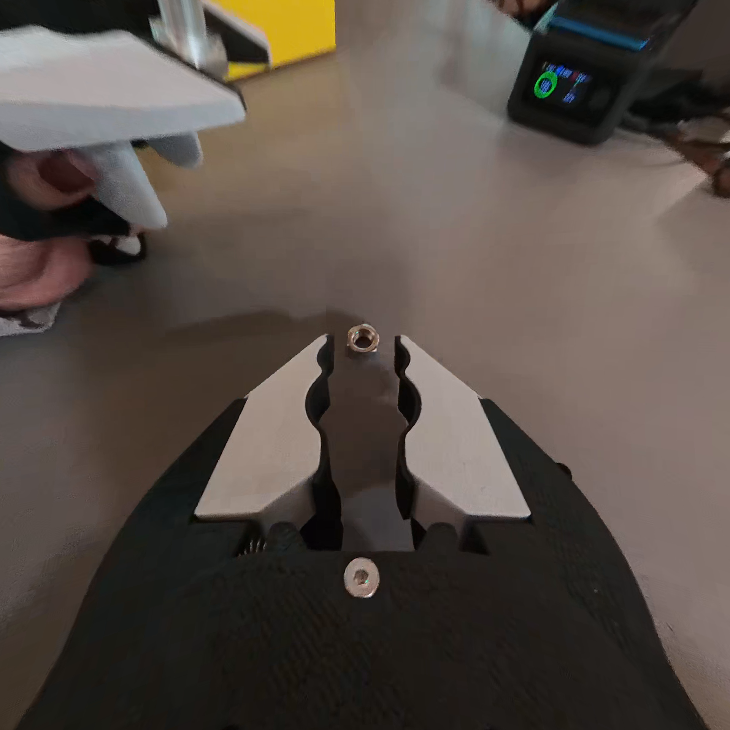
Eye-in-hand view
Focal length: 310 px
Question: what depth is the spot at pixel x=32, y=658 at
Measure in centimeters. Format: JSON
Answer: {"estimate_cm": 12.2}

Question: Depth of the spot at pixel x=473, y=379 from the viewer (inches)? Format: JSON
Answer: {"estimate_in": 6.3}

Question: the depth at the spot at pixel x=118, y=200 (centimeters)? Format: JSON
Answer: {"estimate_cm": 11.4}

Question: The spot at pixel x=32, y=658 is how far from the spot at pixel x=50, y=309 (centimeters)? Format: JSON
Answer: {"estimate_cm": 16.7}

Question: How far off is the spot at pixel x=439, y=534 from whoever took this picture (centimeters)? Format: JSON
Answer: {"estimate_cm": 5.9}

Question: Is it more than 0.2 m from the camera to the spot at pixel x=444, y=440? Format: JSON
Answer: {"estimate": false}

